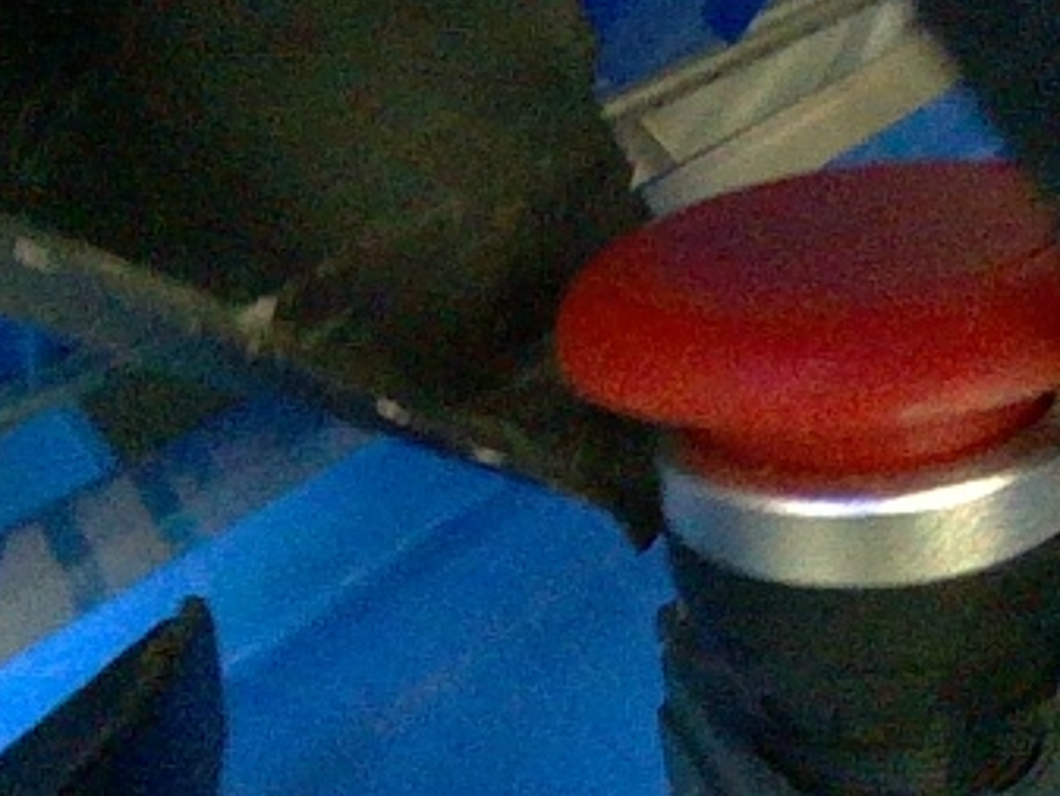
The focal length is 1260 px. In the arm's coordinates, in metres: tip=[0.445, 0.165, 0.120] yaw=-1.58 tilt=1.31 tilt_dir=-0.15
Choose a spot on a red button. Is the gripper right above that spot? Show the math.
Red button: pixel (850, 309)
Spot straight below the gripper: (662, 655)
Gap right in the picture ~ -0.015 m (measured in the arm's xy plane; from this camera angle, the point appears right of the landing spot)
Gap up in the picture ~ -0.006 m (measured in the arm's xy plane; from this camera angle, the point appears above the landing spot)
Picture right, in the arm's axes = (cos(yaw), sin(yaw)) = (cos(-1.58), sin(-1.58)) = (-0.009, -1.000)
Picture up, in the arm's axes = (-sin(yaw), cos(yaw)) = (1.000, -0.009)
Move = gap right * picture right + gap up * picture up = -0.015 * (-0.009, -1.000) + (-0.006) * (1.000, -0.009) = (-0.006, 0.015) m
Target = tip + move = (0.445, 0.165) + (-0.006, 0.015) = (0.439, 0.180) m
Distance to move = sqrt((-0.006)**2 + 0.015**2) = 0.016 m
Lined up (within 0.02 m)? 0.016 < 0.02, so yes
